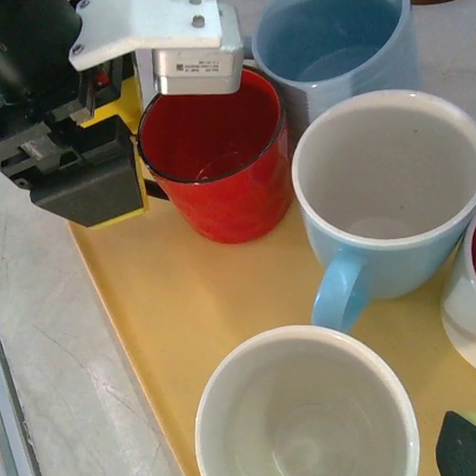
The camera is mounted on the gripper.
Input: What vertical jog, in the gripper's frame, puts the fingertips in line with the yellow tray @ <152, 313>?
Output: Down: 0.097 m.
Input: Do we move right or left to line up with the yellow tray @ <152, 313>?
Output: Left.
